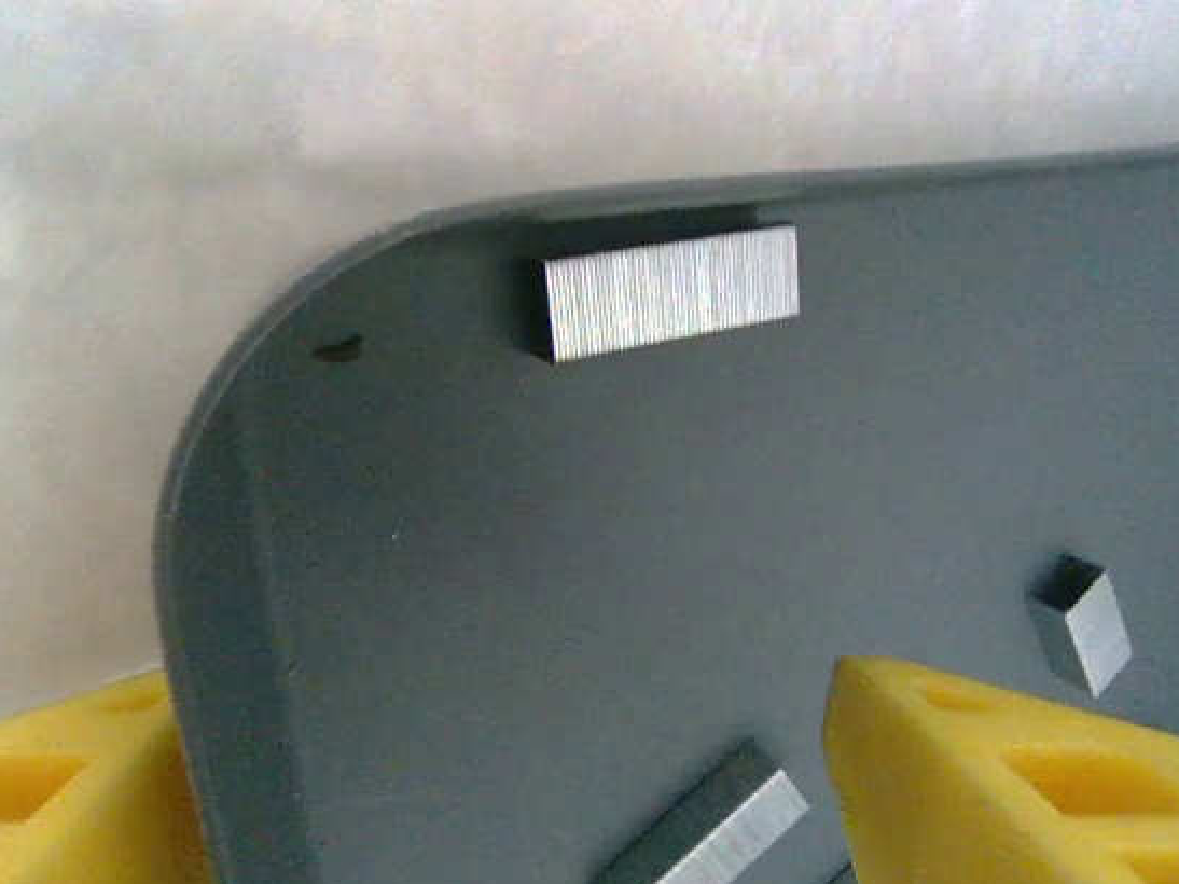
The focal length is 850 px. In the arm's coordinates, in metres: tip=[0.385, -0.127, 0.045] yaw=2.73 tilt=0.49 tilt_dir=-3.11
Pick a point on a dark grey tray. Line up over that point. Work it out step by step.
Dark grey tray: at (488, 589)
Spot straight below the gripper: (474, 618)
Error right in the image ≈ 0.002 m
Error up in the image ≈ 0.004 m
Image right, in the arm's axes = (cos(yaw), sin(yaw)) = (cos(2.73), sin(2.73)) = (-0.916, 0.400)
Image up, in the arm's axes = (-sin(yaw), cos(yaw)) = (-0.400, -0.916)
Move = error right × image right + error up × image up = 0.002 × (-0.916, 0.400) + 0.004 × (-0.400, -0.916) = (-0.003, -0.003) m
Target = tip + move = (0.385, -0.127) + (-0.003, -0.003) = (0.382, -0.130) m
Length of the move = √((-0.003)² + (-0.003)²) = 0.004 m
Lined up before the move (within 0.02 m)? 0.004 < 0.02, so yes
